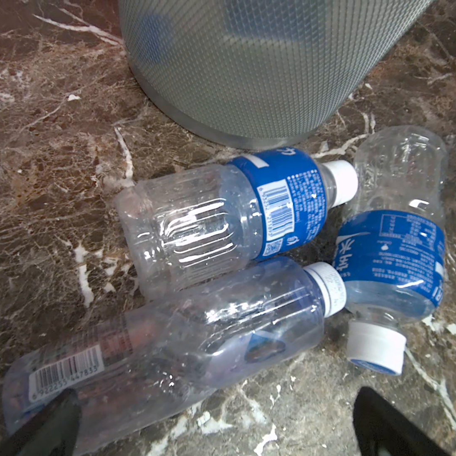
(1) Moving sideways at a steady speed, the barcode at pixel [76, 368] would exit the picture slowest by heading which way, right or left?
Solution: right
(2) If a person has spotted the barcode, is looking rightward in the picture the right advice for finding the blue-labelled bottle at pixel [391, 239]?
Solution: yes
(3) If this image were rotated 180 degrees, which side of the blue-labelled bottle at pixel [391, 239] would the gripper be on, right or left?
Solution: right
